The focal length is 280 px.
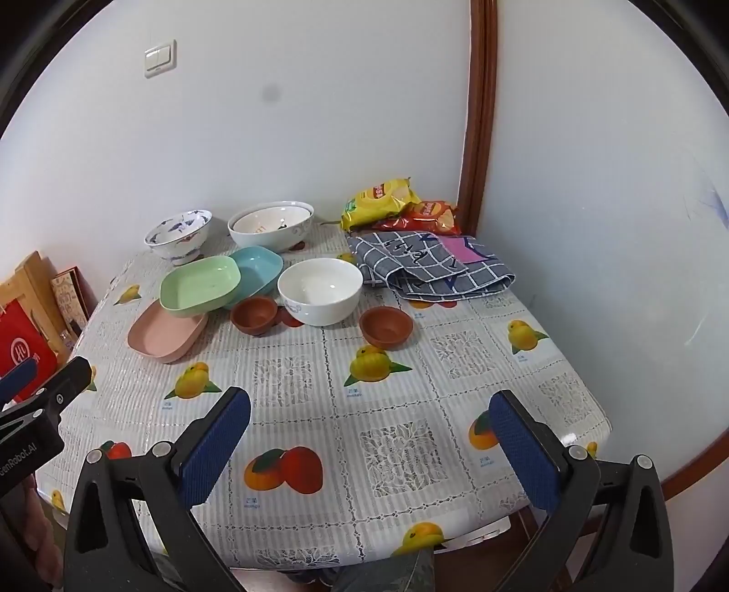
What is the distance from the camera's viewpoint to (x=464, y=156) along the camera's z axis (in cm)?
67.6

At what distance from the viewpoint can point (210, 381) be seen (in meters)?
0.32

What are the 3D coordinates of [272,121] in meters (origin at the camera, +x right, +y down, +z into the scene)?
(-0.230, -0.446, 0.524)

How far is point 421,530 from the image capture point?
0.20 m

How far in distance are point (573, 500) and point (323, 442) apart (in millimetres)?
264

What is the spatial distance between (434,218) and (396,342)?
344 mm

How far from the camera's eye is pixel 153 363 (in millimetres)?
328

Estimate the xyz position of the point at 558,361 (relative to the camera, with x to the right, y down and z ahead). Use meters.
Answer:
(0.287, 0.079, 0.355)

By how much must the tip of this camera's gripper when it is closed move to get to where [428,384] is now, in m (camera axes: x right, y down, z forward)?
(0.071, 0.054, 0.205)

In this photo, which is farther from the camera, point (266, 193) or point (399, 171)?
point (399, 171)

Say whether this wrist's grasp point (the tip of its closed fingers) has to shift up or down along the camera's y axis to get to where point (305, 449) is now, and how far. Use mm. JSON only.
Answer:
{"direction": "down", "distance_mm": 109}

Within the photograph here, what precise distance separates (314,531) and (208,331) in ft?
1.06

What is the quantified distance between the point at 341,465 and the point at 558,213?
0.58 meters

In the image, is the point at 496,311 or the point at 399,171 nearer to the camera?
the point at 496,311

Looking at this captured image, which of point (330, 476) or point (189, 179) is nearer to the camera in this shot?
point (330, 476)

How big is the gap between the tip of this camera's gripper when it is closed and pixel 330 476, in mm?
177

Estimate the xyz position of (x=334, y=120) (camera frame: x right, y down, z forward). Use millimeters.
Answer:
(-87, -456, 561)

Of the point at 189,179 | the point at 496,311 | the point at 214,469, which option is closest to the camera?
the point at 214,469

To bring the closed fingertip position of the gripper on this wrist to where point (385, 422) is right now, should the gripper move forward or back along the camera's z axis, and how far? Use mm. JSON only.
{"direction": "forward", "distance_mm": 163}

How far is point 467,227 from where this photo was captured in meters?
0.78

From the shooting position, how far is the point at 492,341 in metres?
0.39

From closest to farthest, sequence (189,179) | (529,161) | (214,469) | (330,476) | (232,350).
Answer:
(214,469)
(330,476)
(232,350)
(529,161)
(189,179)

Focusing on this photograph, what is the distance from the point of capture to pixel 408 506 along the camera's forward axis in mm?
221

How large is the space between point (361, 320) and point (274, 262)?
21.9 cm

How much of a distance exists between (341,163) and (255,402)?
584 mm

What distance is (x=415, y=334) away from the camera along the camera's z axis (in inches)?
15.79

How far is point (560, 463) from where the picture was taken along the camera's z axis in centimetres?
5.9
